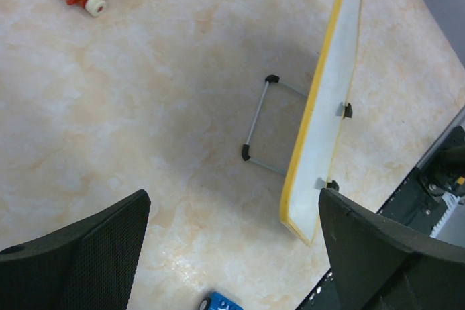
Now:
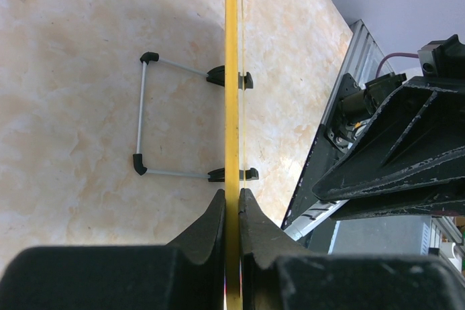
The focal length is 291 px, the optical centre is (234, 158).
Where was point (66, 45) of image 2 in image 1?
[219, 61]
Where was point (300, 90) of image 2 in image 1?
[399, 131]
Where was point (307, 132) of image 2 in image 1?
[398, 170]
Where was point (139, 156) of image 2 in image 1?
[247, 146]
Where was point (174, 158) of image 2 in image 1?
[271, 156]
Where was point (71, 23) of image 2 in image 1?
[226, 48]
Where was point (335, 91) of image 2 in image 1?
[440, 140]
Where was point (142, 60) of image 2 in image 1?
[266, 79]
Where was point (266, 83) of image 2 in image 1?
[366, 117]
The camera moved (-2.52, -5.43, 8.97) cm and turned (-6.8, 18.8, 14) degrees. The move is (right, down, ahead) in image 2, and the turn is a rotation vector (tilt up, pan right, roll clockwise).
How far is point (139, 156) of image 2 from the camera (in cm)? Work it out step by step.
In image 1: (247, 146)
Lens distortion: small
Without the rotation = (247, 146) rotated by (6.8, -18.8, -14) degrees = (142, 119)
Parallax in y = 119 − 156 = -37 px
Pixels from centre = 119 − 158 = -39 px
Depth = (focal length × move down − pixels from centre × move ahead) / parallax = (291 × (-5.43) − (-39) × 8.97) / (-37) = (-1580.13 − (-349.83)) / (-37) = -1230.3 / (-37) = 33.3 cm
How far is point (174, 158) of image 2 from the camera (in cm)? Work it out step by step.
In image 1: (271, 156)
Lens distortion: small
Without the rotation = (271, 156) rotated by (6.8, -18.8, -14) degrees = (169, 124)
Parallax in y = 124 − 158 = -34 px
Pixels from centre = 124 − 158 = -34 px
Depth = (focal length × move down − pixels from centre × move ahead) / parallax = (291 × (-5.43) − (-34) × 8.97) / (-34) = (-1580.13 − (-304.98)) / (-34) = -1275.15 / (-34) = 37.5 cm
